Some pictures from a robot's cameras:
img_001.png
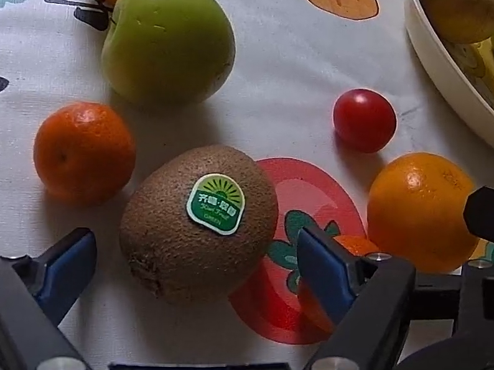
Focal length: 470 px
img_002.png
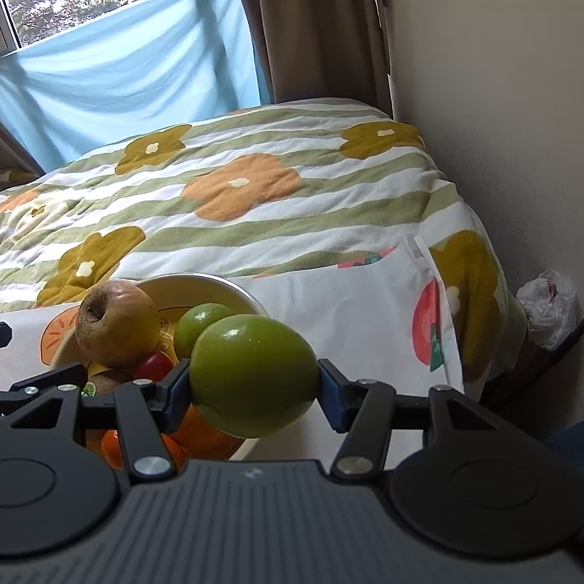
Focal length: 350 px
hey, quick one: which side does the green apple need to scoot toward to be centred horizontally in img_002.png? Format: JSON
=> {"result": "right"}
